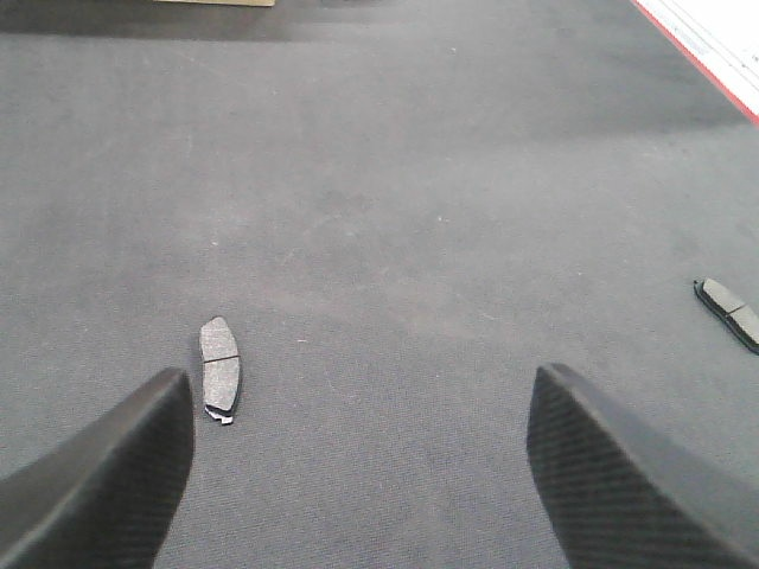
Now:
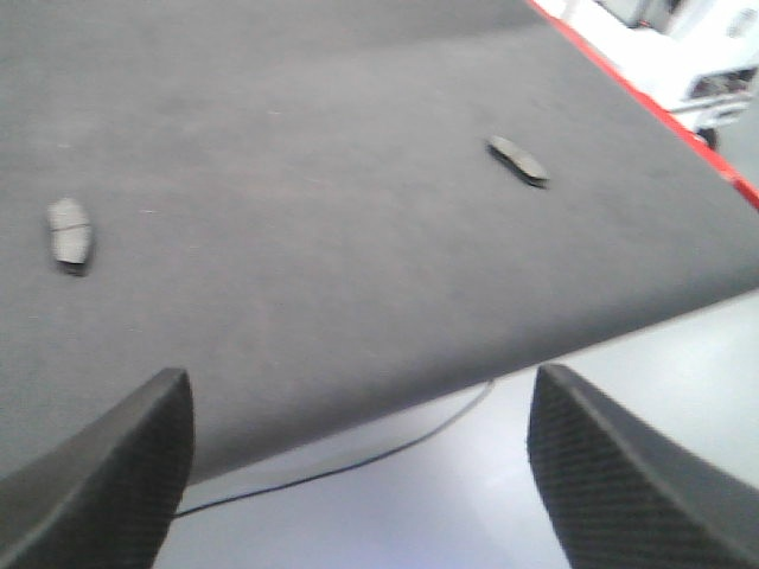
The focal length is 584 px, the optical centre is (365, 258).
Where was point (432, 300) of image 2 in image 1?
hidden
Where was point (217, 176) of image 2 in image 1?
[378, 299]
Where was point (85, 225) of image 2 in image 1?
[235, 357]
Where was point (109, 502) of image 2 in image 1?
on the gripper
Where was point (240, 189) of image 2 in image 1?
[403, 319]
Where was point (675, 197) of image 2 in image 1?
out of view
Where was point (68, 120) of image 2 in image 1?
[221, 210]
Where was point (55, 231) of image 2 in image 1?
[204, 363]
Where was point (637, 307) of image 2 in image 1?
out of view
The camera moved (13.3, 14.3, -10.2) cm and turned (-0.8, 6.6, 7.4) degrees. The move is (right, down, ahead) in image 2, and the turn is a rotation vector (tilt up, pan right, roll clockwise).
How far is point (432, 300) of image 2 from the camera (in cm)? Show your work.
Match in image 1: hidden, so can't triangulate
Depth ~ 65.6 cm
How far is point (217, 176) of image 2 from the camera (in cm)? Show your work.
Match in image 1: (378, 299)
Lens distortion: small
With the camera's turn undone = (378, 299) rotated by (0.8, -6.6, -7.4) degrees = (315, 293)
Shift in y = 293 - 176 = 117 px
Pixels from centre = 293 - 258 = 35 px
Depth = (focal length * move down - pixels from centre * move ahead) / shift = (584 * 14.3 - 35 * (-10.2)) / 117 = (8351.2 - (-357)) / 117 = 8708.2 / 117 = 74.4 cm
